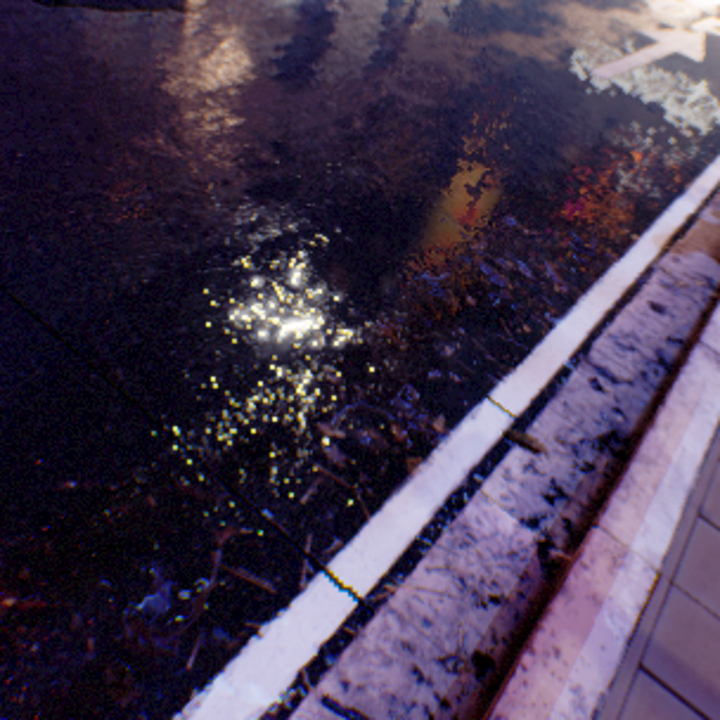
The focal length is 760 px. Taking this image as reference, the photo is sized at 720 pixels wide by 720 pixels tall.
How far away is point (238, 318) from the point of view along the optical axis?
121 inches

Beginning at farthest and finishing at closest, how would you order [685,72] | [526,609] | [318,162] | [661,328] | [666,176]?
[685,72], [666,176], [318,162], [661,328], [526,609]

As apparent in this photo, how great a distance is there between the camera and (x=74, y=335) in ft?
9.18

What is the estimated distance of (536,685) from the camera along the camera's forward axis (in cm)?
208

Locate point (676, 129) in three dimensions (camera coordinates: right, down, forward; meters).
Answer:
(2.86, -2.07, 6.26)

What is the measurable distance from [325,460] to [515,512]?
672 mm

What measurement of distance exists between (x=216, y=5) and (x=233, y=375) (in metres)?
3.63

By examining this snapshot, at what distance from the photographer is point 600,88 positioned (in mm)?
6484

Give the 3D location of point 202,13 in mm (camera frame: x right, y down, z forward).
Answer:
(-1096, -2439, 5138)

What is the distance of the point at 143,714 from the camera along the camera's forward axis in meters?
2.05

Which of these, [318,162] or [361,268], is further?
[318,162]

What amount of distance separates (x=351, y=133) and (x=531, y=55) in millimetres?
3134

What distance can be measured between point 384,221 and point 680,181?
2.86 meters

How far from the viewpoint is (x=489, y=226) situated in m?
4.09

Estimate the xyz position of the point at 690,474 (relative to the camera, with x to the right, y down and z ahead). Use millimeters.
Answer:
(1218, 407, 2764)

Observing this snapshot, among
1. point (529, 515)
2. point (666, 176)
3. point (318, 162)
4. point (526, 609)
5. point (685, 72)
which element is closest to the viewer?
point (526, 609)

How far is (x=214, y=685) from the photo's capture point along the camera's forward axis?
2.13 m

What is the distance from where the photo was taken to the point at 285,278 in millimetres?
3308

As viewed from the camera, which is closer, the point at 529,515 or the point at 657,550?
the point at 657,550

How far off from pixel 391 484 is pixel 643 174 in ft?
12.1

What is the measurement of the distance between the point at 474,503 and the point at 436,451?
24 cm

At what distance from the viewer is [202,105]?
4193mm

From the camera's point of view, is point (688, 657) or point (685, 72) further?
point (685, 72)
